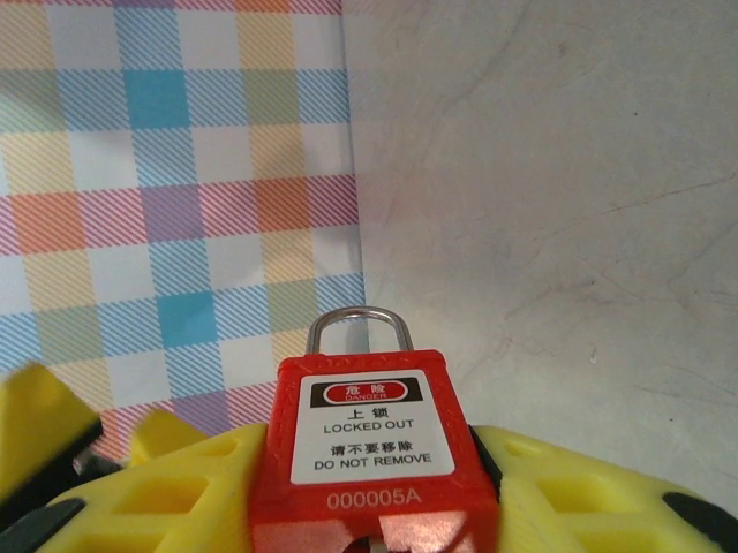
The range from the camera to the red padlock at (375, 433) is 8 cm.
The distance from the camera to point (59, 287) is 69 cm.
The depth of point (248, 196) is 75 cm.
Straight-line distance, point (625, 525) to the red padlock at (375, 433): 4 cm.
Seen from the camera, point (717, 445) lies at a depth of 21 cm.
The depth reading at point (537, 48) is 29 cm.
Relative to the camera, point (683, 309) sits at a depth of 22 cm.
